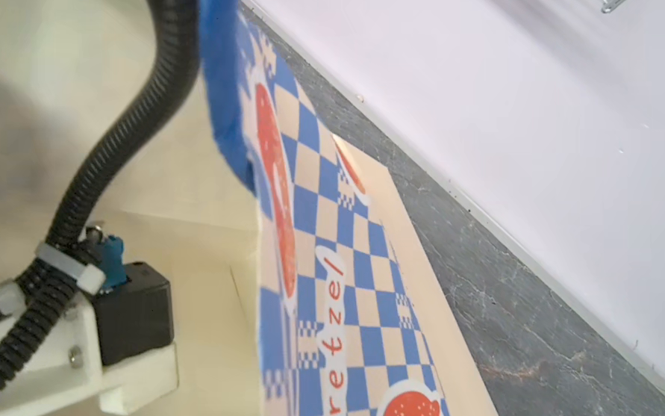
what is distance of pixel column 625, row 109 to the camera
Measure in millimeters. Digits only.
505
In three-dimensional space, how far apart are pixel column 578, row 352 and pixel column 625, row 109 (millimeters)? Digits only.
231
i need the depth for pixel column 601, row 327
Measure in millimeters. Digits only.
607
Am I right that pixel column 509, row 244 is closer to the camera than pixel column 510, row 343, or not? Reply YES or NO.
NO
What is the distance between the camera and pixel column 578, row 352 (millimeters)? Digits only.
549
